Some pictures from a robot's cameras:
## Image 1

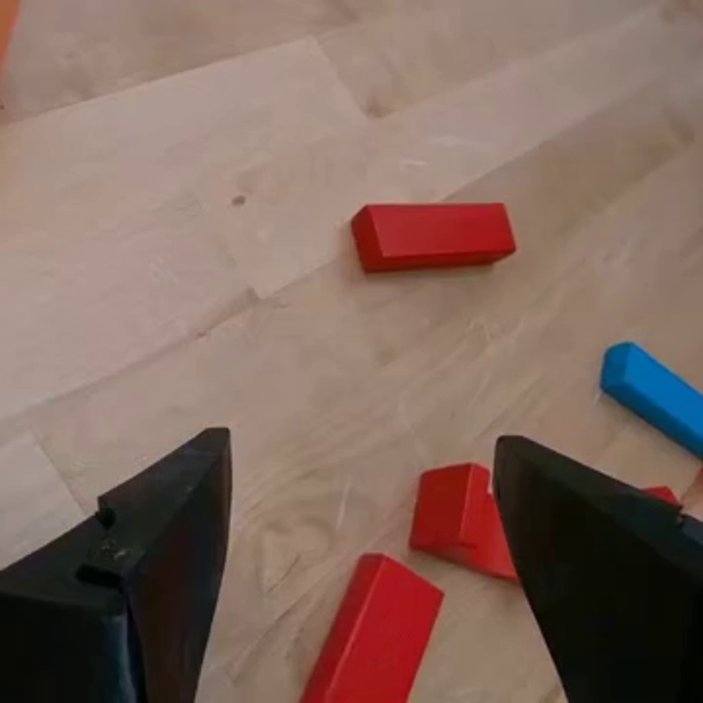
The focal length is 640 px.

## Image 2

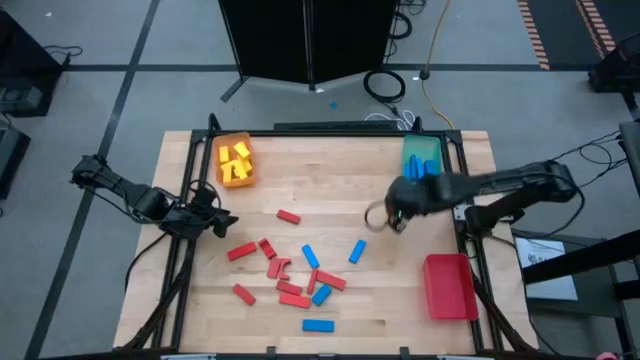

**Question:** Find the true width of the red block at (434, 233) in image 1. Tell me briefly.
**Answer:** The width across the red block at (434, 233) in image 1 works out to 3 cm.

